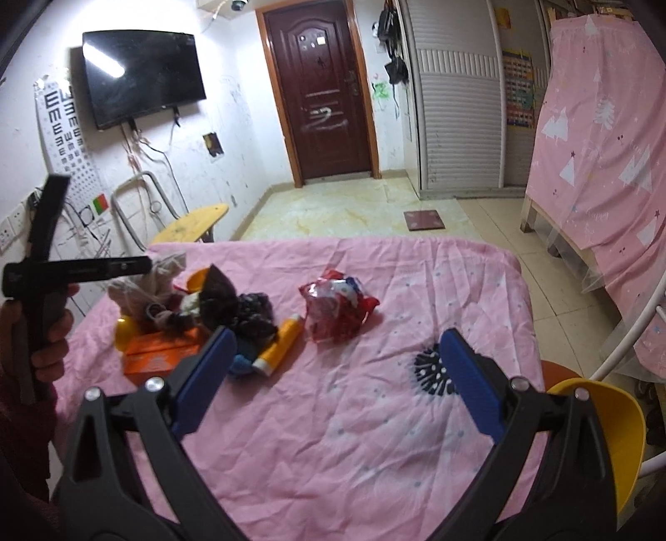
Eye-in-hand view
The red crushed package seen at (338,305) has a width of 5.5 cm.
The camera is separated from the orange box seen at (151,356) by 17.1 cm.
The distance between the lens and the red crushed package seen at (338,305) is 19.2 cm.
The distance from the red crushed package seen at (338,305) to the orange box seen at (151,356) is 17.4 cm.
